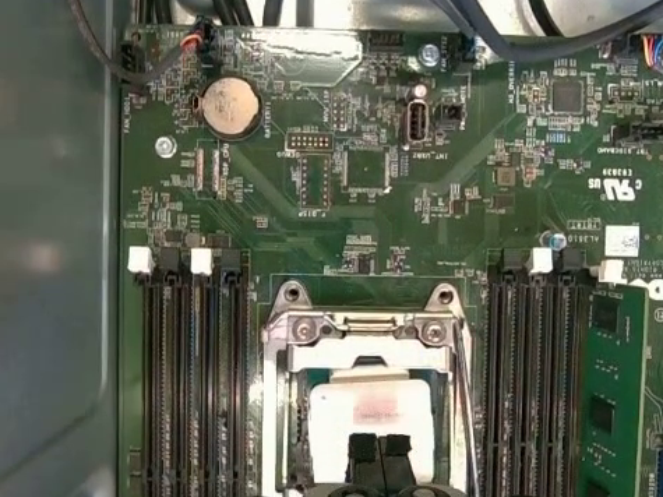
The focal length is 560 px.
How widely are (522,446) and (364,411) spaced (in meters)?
0.061

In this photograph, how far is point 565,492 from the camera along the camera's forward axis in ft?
0.659

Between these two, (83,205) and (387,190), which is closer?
(83,205)

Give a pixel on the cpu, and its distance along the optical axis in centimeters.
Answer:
[367,408], 19.5 centimeters

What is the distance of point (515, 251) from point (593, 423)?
0.066 metres

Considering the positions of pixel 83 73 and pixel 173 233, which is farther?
pixel 173 233

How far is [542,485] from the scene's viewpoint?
202mm

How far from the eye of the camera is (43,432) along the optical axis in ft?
0.514

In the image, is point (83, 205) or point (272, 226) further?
point (272, 226)

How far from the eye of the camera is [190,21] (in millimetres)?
215

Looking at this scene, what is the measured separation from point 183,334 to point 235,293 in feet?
0.077

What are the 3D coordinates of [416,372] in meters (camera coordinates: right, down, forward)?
(0.031, 0.044, 0.199)

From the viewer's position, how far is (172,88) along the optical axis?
0.657 ft

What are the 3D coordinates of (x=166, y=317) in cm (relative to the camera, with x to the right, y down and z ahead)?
(-5.9, 2.5, 20.1)

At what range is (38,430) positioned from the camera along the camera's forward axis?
15.4 centimetres

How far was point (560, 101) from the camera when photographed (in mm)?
200

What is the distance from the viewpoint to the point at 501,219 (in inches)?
7.94

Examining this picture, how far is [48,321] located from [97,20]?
0.325ft
